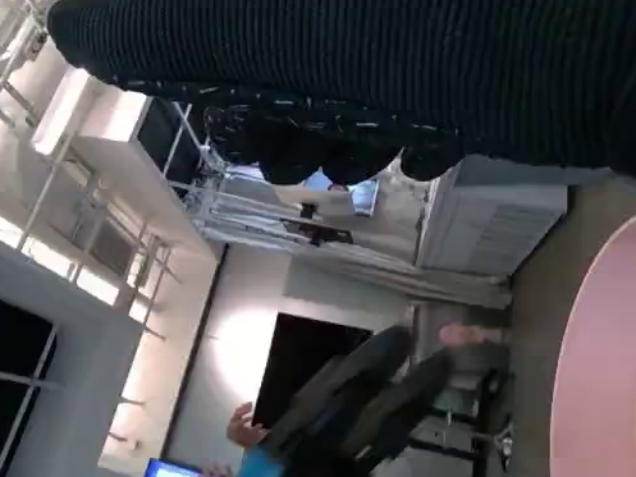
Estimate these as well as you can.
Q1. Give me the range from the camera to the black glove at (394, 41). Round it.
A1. approximately 0.08 metres

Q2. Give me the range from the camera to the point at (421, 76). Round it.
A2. approximately 0.09 metres

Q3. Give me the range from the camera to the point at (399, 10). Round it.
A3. approximately 0.08 metres

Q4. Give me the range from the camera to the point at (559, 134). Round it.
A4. approximately 0.08 metres

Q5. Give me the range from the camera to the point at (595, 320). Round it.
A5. approximately 0.31 metres

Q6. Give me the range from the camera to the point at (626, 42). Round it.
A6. approximately 0.07 metres

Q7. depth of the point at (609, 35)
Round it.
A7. approximately 0.07 metres

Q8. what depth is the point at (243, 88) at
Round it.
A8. approximately 0.09 metres

